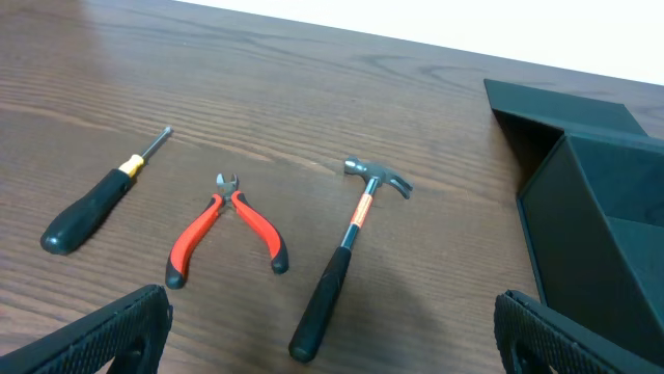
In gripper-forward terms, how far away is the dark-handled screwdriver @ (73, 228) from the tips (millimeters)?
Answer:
127
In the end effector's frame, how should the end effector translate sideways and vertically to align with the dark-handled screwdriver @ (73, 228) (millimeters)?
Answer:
183 left / 56 down
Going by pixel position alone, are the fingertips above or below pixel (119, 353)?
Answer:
above
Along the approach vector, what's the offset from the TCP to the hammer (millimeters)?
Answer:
216
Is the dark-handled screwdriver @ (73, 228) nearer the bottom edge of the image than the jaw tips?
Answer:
no
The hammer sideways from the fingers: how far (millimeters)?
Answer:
38 right
